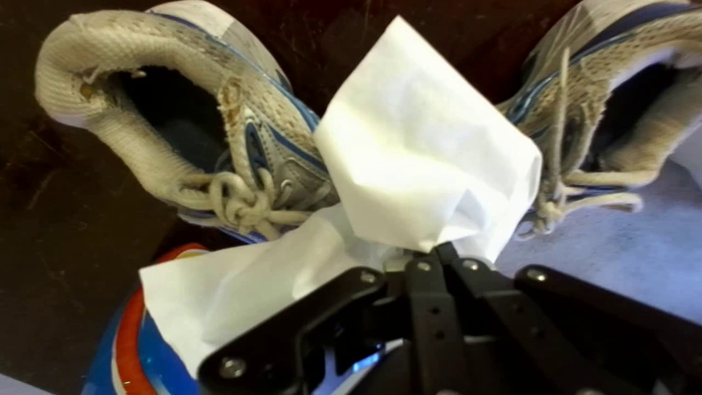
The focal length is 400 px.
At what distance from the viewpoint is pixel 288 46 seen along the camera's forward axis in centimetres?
27.0

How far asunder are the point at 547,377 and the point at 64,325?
1.363 feet

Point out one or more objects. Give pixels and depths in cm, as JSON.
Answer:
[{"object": "napkin", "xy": [422, 143], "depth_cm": 14.7}]

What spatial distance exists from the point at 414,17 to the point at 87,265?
324mm

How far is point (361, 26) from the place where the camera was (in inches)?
10.53

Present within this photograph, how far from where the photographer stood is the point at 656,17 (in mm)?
204

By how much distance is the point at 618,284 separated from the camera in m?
0.381

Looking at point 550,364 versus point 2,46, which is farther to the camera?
point 2,46

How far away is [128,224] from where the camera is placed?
1.058ft

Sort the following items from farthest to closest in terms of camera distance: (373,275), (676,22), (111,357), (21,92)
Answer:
(21,92)
(111,357)
(676,22)
(373,275)

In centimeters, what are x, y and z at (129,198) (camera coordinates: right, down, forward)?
(-17.4, -0.1, 31.2)

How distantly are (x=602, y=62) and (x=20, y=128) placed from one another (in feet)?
1.214

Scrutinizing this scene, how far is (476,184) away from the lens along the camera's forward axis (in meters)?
0.148

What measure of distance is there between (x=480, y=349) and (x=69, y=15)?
0.300m

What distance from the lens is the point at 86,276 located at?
1.115 ft

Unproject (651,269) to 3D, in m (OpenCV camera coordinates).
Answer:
(0.278, 0.065, 0.375)

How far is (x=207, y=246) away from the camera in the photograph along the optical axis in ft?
1.101

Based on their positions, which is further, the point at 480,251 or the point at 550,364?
the point at 480,251
